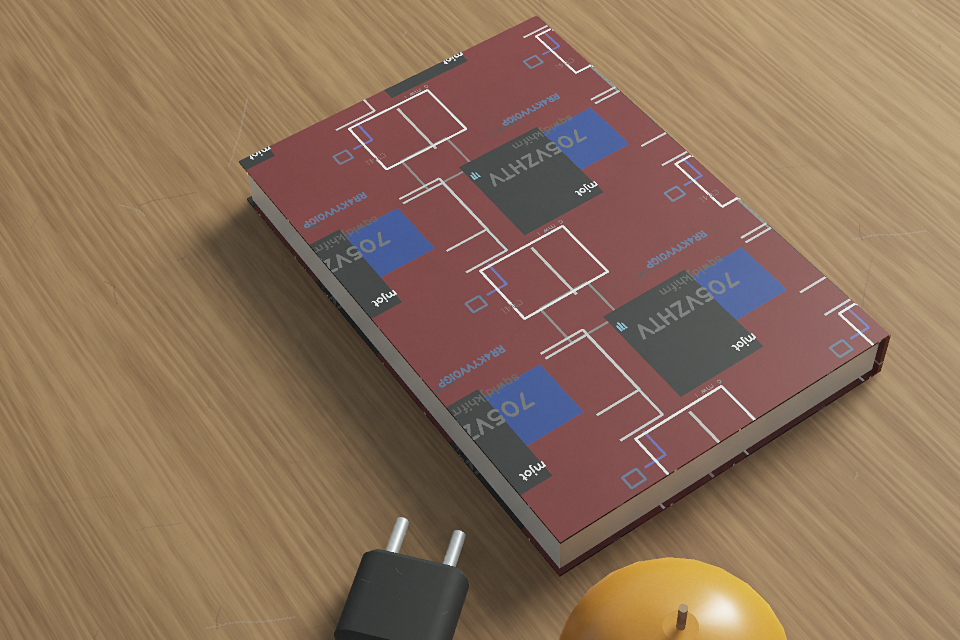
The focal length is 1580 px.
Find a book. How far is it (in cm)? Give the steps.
Location: (560, 286)
Opposite edges: (407, 392), (692, 156)
Size in pixels = sqrt((692 - 407)^2 + (392 - 156)^2) = 370 px
True size ≈ 14.0 cm
Distance from the camera = focal length * true size / size in pixels = 1580 * 14.0 / 370 = 59.8 cm
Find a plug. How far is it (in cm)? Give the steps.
Location: (404, 594)
Opposite edges: (355, 575), (464, 600)
Size in pixels = sqrt((464 - 355)^2 + (600 - 575)^2) = 112 px
True size ≈ 3.5 cm
Distance from the camera = focal length * true size / size in pixels = 1580 * 3.5 / 112 = 49.4 cm
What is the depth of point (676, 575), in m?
0.435
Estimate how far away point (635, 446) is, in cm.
50.7
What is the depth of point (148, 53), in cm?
66.4
